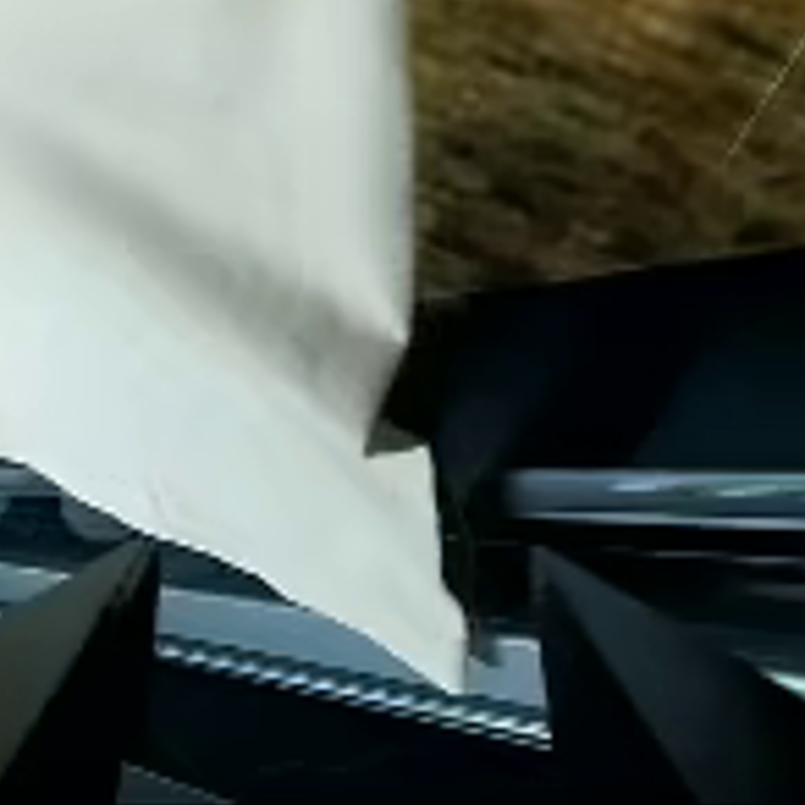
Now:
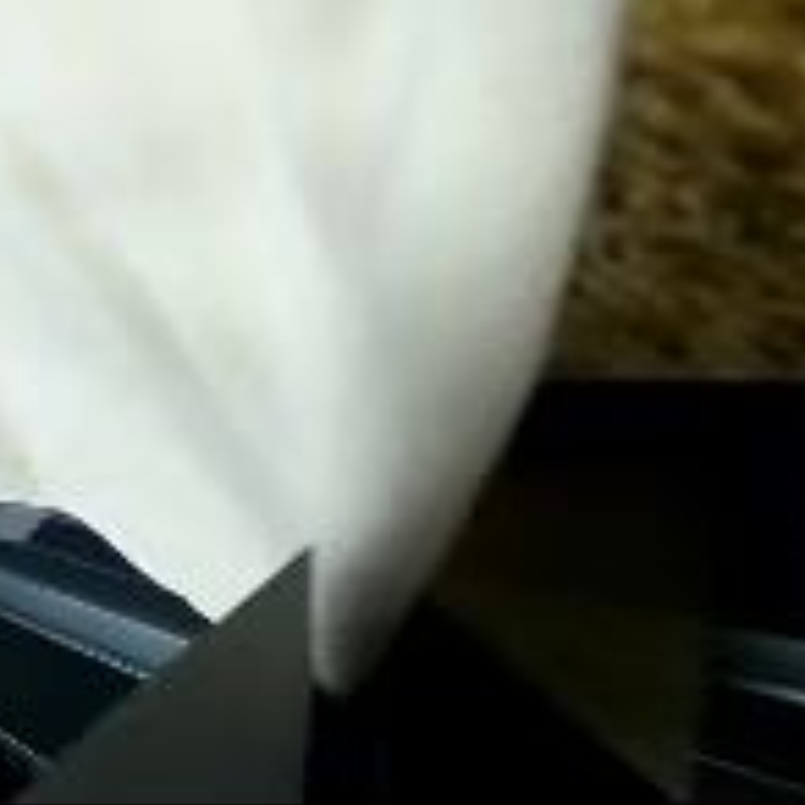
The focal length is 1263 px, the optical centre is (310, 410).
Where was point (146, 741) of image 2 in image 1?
on the gripper
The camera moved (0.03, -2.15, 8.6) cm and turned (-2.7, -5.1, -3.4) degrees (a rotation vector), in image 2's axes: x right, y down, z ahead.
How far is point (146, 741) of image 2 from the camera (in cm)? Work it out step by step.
Match in image 1: it moves with the camera, so can't triangulate
Estimated depth ≈ 13.1 cm
